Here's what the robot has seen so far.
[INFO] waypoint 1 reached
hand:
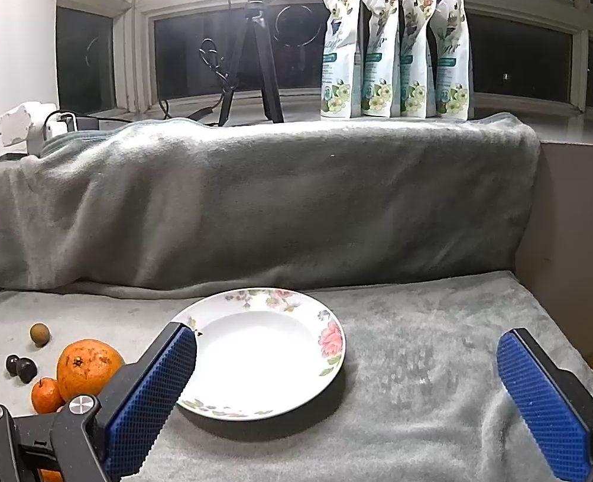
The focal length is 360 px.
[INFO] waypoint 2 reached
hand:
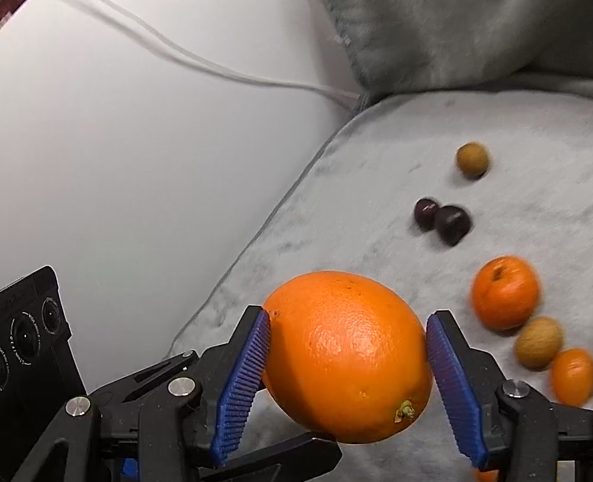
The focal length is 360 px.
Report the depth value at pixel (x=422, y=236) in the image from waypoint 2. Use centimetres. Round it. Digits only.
26
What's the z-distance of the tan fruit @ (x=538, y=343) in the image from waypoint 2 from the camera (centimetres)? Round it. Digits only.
14
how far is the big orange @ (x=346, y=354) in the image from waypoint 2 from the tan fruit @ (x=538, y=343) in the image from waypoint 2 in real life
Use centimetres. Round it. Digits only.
11
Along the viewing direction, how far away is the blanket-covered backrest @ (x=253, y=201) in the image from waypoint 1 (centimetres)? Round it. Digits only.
41
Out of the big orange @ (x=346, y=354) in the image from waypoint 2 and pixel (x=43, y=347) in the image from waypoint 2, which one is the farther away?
pixel (x=43, y=347) in the image from waypoint 2
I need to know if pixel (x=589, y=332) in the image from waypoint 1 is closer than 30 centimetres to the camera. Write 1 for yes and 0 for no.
0
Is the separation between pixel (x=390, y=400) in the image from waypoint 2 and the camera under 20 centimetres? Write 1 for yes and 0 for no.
1
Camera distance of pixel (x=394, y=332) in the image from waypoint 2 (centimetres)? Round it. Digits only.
11
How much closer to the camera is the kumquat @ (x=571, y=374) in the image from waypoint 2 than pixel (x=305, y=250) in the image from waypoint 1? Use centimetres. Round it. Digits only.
32
